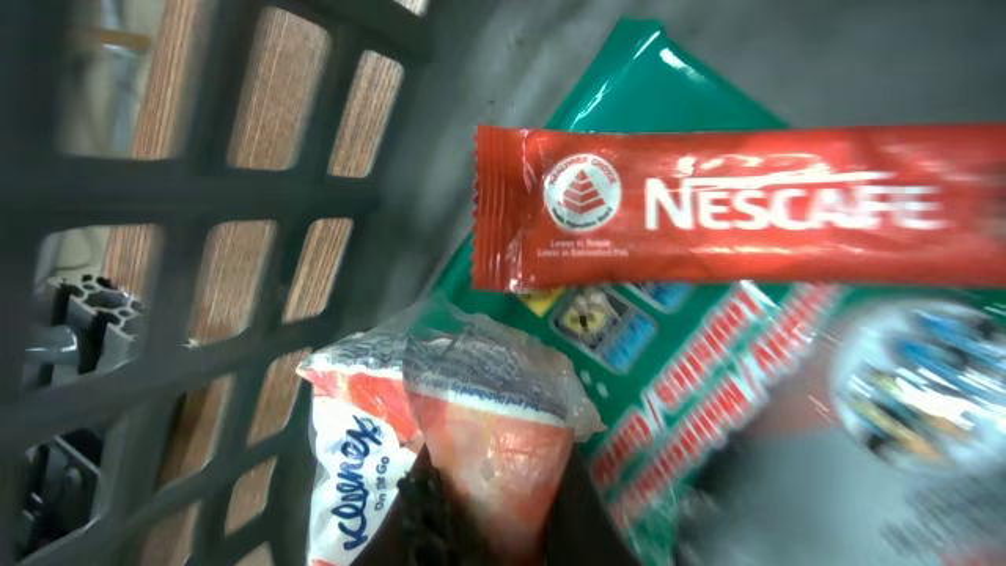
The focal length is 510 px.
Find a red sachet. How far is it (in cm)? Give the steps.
Pixel: (854, 205)
Edge pixels: (738, 133), (739, 279)
Apparent size = sqrt((739 - 738)**2 + (279 - 133)**2) = 146 px
Actual size ~ 2.8 cm
Depth = focal length * actual size / apparent size = 510 * 2.8 / 146 = 9.8 cm
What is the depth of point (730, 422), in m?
0.110
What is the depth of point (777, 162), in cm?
9.4
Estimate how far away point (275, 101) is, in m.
0.089
